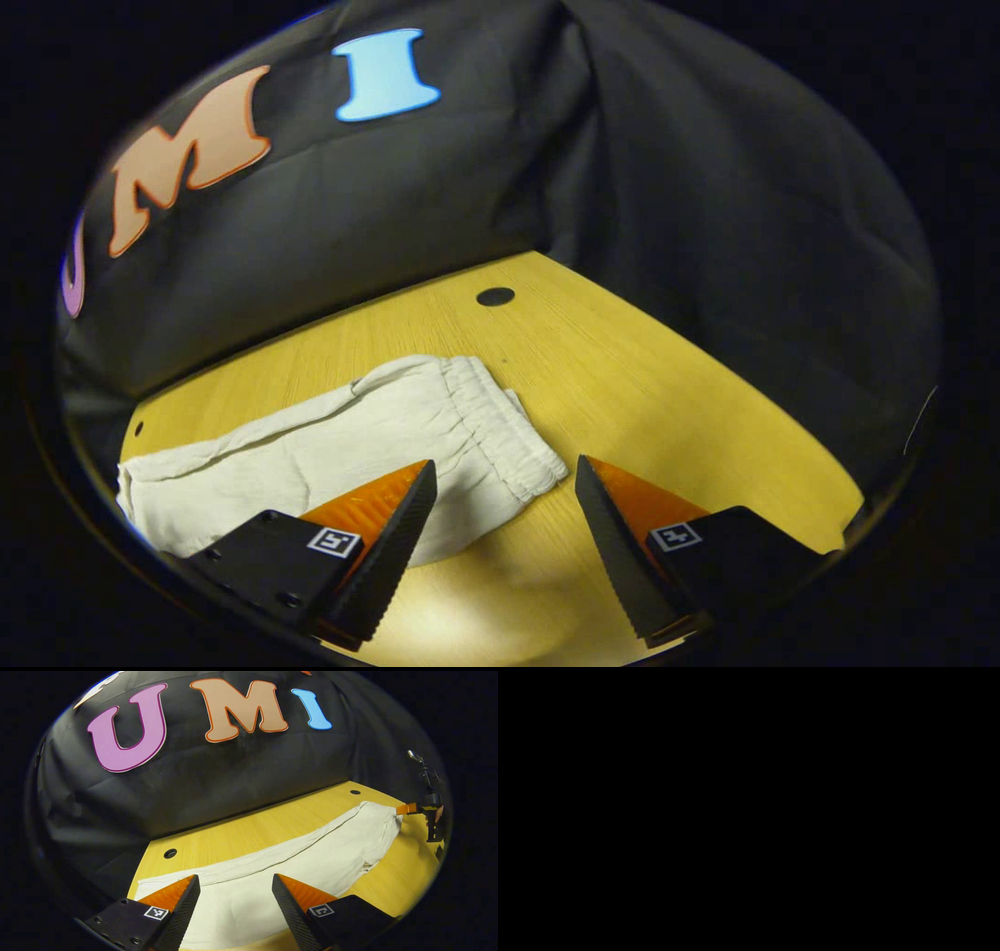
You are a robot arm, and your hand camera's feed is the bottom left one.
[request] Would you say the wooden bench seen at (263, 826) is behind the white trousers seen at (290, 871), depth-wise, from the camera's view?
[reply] yes
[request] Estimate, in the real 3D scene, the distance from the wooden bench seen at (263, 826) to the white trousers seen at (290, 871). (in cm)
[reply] 21.0 centimeters
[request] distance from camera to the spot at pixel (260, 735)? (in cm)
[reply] 43.6 centimeters
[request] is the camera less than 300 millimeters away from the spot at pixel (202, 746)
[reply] no
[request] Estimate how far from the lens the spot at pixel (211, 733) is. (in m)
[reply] 0.367 meters
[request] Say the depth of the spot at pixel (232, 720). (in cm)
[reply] 37.2 centimeters
